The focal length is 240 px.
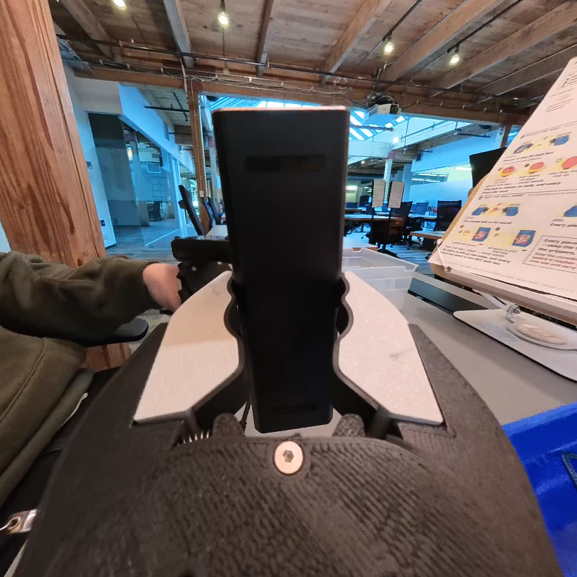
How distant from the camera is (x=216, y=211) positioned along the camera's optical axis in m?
3.474

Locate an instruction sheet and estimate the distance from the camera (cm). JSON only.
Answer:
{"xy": [515, 199], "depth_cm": 40.2}

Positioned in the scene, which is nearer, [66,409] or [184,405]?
[184,405]

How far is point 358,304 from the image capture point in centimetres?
10.1

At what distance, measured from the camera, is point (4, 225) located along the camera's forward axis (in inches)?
27.24

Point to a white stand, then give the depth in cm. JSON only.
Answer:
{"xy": [512, 331], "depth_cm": 42.7}

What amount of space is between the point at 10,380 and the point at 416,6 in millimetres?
5140

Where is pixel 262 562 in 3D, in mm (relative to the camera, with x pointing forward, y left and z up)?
(38, 4, -43)

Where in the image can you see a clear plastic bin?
[379, 274]

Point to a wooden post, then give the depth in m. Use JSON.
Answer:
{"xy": [40, 131], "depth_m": 0.644}

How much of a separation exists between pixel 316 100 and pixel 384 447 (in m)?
6.210

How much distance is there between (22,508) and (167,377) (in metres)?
0.256

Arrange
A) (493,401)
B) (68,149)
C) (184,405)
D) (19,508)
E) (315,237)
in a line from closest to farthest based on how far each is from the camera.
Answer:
(184,405) → (315,237) → (19,508) → (493,401) → (68,149)

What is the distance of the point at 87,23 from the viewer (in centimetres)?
328.7

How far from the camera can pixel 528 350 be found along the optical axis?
37.7cm

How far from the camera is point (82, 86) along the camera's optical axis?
13.107 ft

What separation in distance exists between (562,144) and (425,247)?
2.094m

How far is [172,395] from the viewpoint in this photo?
0.066 metres

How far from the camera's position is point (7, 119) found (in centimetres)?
62.1

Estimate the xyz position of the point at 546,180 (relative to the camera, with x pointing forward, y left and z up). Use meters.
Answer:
(0.376, -0.400, 0.168)

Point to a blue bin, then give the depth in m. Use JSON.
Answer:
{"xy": [549, 462], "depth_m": 0.145}

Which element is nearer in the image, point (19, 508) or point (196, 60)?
point (19, 508)

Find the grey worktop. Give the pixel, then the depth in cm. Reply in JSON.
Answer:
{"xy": [496, 374], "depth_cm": 32.8}
